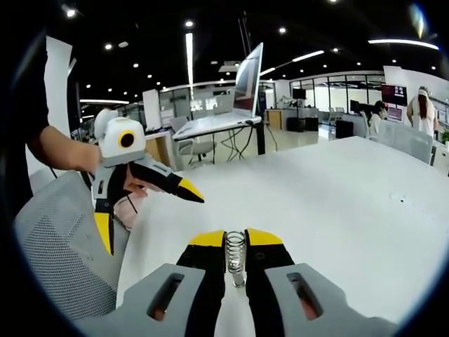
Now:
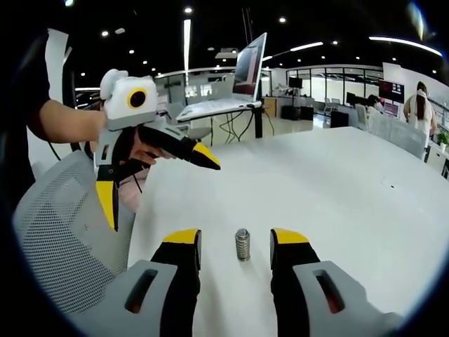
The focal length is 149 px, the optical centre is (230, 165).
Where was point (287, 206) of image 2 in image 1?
[285, 234]
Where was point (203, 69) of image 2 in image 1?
[207, 82]
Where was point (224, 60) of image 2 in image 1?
[227, 73]
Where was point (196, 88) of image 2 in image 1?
[202, 102]
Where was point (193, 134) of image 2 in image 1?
[199, 148]
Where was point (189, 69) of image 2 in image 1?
[194, 83]
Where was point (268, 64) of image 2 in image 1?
[271, 76]
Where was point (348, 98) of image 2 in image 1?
[352, 106]
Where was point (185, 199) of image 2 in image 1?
[178, 223]
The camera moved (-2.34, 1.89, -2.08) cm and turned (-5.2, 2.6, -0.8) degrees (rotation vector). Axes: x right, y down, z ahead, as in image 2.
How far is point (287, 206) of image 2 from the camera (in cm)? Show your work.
Match in image 1: (285, 234)
Lens distortion: too large to triangulate
Depth by eye ≈ 24.5 cm
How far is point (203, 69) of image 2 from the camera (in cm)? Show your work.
Match in image 1: (207, 82)
Lens distortion: too large to triangulate
Depth by eye ≈ 458.0 cm
